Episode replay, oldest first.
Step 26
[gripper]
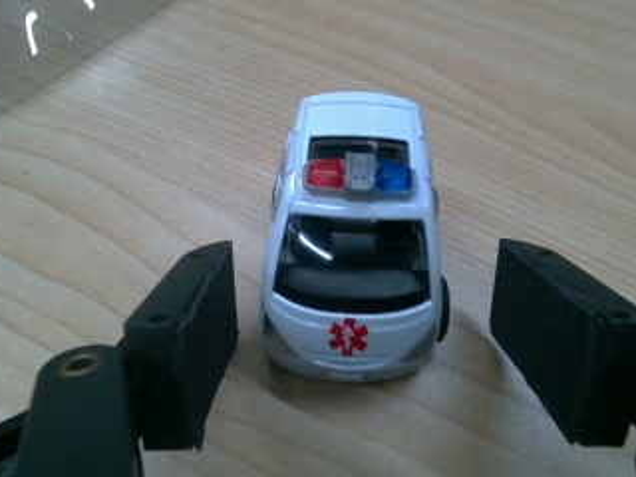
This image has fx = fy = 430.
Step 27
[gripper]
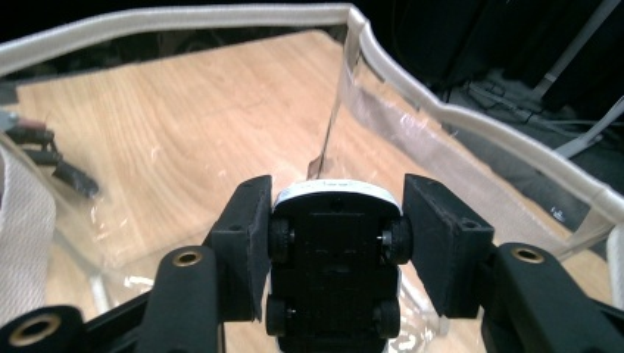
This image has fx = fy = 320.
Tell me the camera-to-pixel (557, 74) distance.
166.1 cm
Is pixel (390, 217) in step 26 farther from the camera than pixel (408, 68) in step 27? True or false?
False
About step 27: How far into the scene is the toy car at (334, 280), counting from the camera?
9.4 cm
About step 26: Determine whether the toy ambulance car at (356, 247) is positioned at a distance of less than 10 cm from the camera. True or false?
True
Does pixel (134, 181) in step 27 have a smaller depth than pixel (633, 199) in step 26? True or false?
False
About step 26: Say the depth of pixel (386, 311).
8.6 cm
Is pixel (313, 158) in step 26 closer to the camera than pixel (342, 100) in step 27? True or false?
True
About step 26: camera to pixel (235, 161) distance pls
14.1 cm
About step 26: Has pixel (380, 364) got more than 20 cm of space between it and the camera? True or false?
False
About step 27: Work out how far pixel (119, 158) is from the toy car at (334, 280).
35.5 cm
